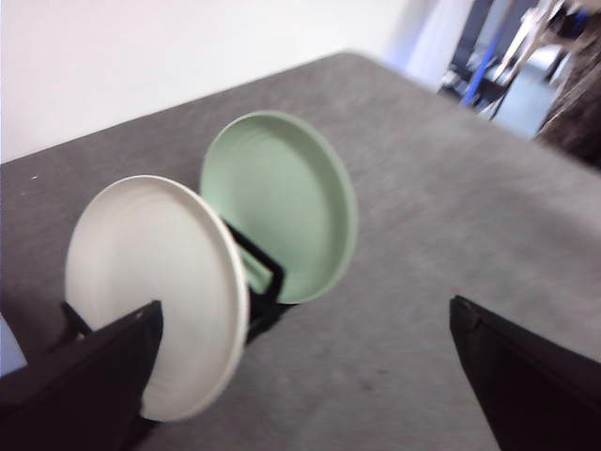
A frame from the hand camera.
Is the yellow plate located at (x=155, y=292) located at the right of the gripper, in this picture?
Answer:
No.
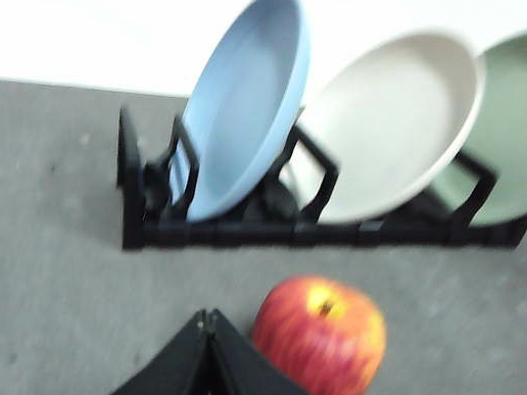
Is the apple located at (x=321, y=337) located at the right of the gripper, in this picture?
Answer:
Yes.
